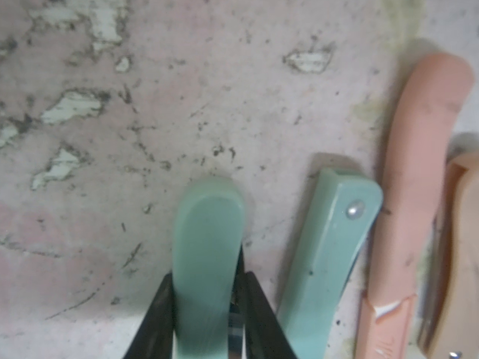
In gripper terms, how much left/right and up/down until the tool tip points at the mint-green folding knife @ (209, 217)?
Answer: left by 1 mm, up by 31 mm
